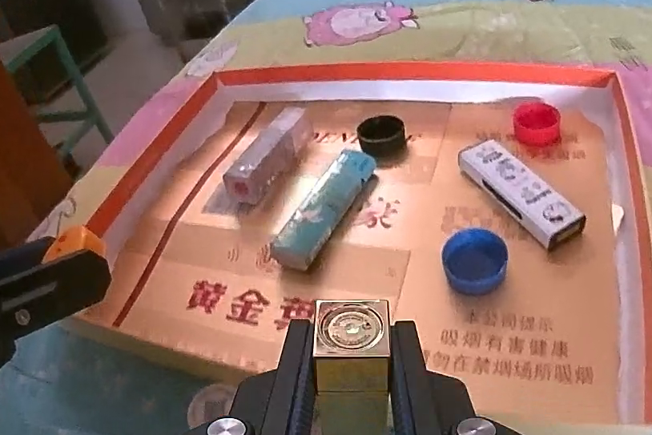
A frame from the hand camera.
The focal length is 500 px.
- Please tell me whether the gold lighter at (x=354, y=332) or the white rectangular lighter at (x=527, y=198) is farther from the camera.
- the white rectangular lighter
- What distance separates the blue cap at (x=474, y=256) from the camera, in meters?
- 0.226 m
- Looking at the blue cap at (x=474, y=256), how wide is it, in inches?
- 1.2 in
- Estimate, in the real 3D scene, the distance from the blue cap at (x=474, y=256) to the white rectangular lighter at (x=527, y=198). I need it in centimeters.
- 4.4 cm
